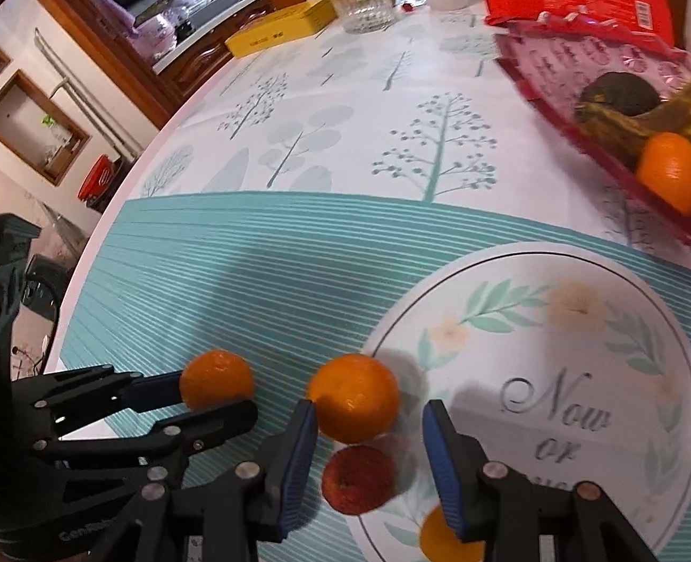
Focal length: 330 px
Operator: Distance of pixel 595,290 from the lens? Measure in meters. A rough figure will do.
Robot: 0.13 m
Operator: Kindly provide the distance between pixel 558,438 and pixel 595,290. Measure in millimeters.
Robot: 79 mm
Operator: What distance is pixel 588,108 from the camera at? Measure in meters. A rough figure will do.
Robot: 0.10 m
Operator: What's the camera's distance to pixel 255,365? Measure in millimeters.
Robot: 183 mm
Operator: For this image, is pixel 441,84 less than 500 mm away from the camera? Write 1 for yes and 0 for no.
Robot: 1
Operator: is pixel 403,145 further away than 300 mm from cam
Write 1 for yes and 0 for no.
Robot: 0
